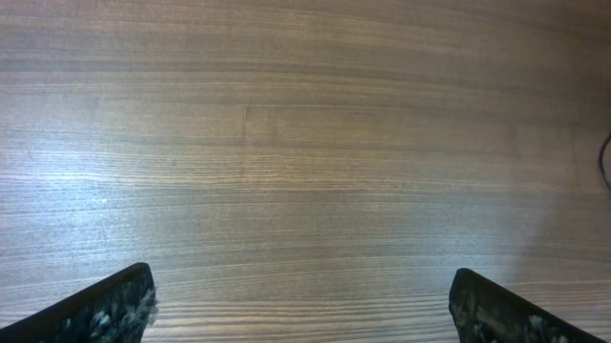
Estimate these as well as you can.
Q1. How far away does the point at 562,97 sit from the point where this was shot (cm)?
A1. 48.2 centimetres.

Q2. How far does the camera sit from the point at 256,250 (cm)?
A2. 34.0 centimetres.

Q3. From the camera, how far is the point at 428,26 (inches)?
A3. 18.2 inches.

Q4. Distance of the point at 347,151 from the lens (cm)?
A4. 38.9 centimetres.

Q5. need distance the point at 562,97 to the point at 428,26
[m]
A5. 0.244 metres.

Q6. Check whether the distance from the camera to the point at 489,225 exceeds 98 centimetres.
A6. No.

